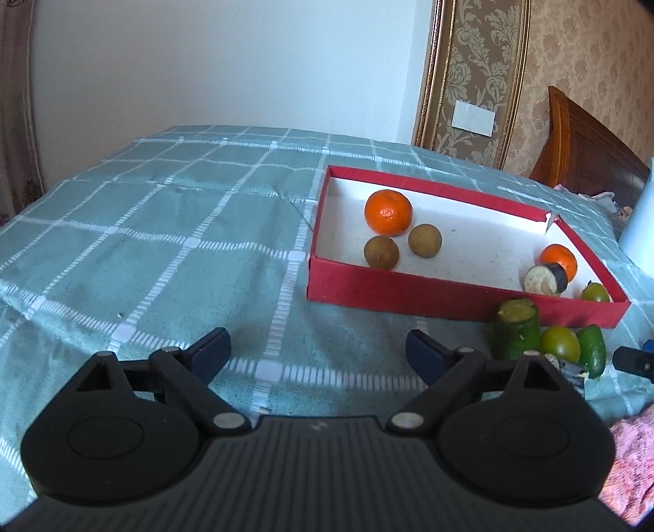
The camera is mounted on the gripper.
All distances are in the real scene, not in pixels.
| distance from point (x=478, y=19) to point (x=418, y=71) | 30 cm. |
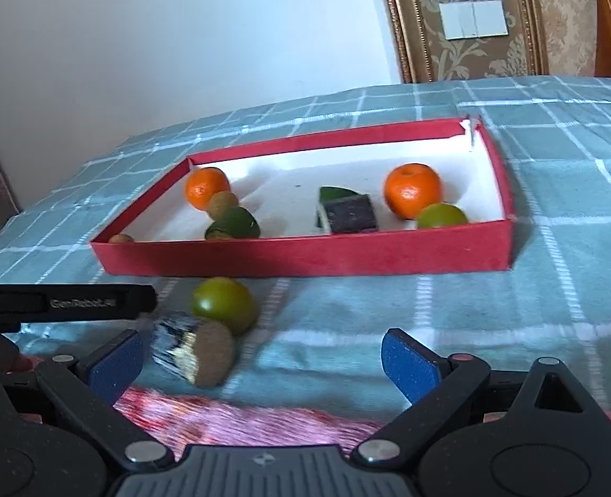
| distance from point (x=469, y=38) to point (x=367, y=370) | 91 cm. |
